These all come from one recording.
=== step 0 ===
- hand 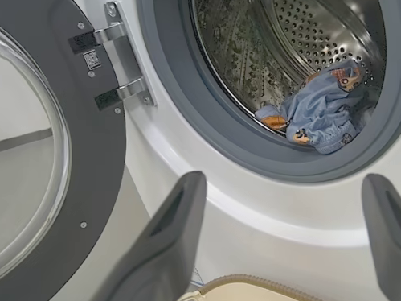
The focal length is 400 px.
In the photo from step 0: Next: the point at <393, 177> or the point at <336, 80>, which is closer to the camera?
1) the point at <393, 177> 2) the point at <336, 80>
1
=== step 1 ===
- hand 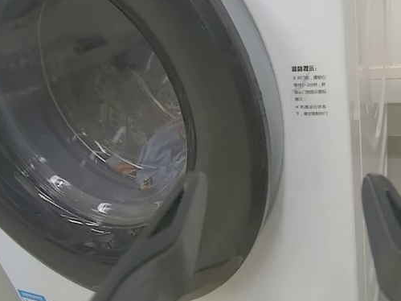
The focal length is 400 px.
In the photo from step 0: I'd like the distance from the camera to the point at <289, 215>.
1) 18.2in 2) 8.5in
1
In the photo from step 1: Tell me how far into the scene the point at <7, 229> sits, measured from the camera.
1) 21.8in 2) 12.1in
1
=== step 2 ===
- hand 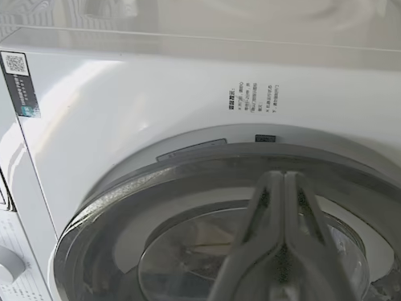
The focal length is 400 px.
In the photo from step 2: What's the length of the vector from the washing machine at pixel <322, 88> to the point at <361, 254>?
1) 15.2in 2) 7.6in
2
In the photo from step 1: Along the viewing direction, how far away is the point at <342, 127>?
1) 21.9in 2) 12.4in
2
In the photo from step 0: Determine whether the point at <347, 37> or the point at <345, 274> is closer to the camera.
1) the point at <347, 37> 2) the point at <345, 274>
2
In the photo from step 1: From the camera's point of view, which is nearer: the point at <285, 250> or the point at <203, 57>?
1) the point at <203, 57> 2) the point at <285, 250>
1
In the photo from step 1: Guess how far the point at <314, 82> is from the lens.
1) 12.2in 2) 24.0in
1
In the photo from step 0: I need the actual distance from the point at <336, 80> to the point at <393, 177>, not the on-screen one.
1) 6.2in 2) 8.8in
1
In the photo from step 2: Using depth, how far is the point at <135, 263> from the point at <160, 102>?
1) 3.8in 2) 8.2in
2
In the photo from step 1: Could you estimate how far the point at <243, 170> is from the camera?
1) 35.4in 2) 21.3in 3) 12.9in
3
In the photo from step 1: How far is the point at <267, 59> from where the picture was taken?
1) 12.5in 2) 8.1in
1
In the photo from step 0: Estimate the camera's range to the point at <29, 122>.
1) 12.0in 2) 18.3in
2
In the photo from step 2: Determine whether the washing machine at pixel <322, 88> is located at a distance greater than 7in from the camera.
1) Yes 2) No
1
